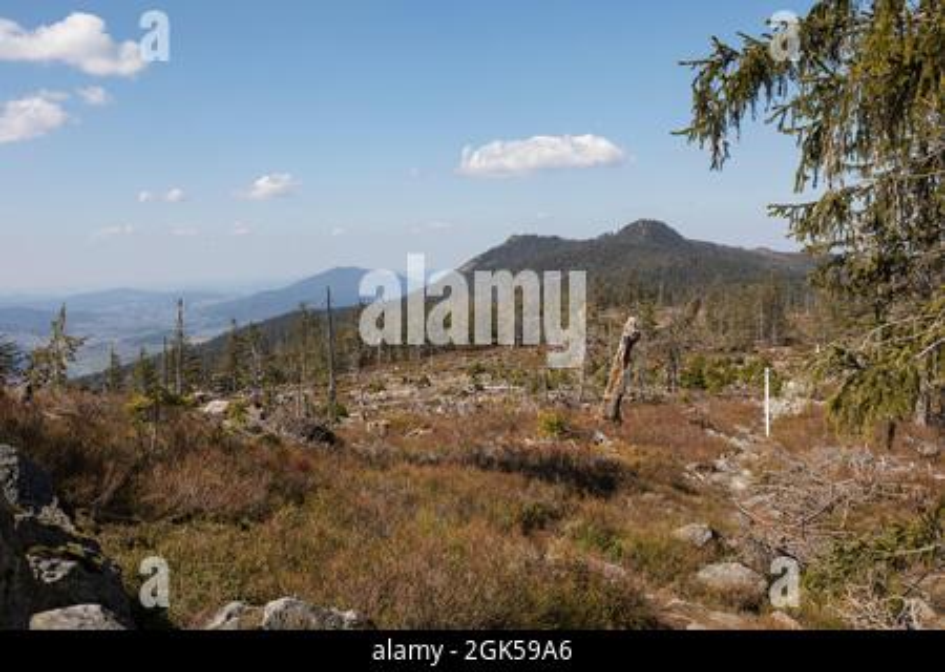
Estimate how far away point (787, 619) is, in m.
7.230
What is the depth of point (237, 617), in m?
4.898
